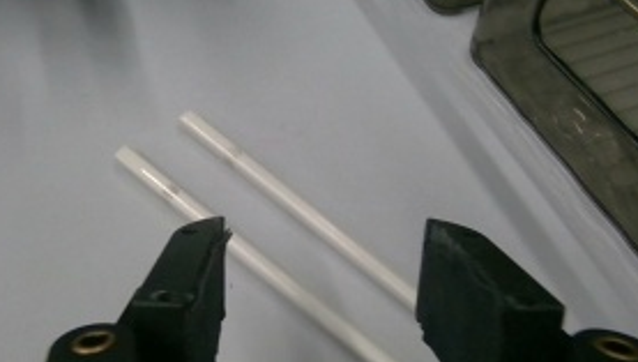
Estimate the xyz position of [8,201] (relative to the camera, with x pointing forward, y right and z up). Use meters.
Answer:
(0.192, -0.127, -0.008)

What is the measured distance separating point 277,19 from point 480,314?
205mm

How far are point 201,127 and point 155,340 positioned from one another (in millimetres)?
153

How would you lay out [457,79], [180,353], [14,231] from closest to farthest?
[180,353] → [14,231] → [457,79]

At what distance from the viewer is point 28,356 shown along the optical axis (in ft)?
0.510

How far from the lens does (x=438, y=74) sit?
22.5 cm

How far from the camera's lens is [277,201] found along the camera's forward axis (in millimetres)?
189

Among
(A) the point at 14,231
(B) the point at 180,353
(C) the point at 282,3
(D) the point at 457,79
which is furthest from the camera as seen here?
(C) the point at 282,3

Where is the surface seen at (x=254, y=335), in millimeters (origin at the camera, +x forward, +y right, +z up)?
(159, -21, -50)

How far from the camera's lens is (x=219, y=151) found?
0.204m

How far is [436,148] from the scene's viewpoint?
0.662 feet

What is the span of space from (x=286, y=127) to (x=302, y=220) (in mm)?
45

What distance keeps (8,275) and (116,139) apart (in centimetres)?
7.0

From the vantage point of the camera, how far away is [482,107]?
21.4 centimetres

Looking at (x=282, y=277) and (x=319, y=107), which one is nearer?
(x=282, y=277)

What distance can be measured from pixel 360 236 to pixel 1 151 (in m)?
0.159

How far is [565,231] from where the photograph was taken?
0.180 meters

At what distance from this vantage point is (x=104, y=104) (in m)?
0.221

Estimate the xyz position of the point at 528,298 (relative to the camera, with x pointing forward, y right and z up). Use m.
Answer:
(0.073, 0.030, -0.017)

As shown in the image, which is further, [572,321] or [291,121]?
[291,121]

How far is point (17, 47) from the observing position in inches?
9.69

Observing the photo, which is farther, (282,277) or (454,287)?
(282,277)

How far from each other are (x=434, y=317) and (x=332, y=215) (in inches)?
3.68
